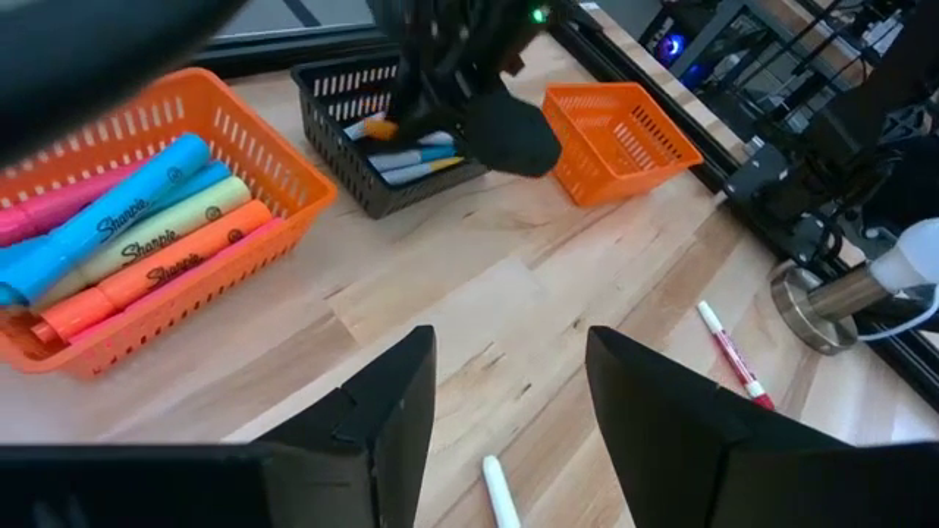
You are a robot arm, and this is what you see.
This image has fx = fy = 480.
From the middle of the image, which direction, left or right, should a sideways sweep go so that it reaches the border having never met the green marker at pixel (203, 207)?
right
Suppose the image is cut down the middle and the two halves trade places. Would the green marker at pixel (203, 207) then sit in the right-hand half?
yes
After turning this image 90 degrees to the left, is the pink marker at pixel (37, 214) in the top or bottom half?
bottom
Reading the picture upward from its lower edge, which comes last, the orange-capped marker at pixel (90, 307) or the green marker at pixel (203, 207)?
the green marker
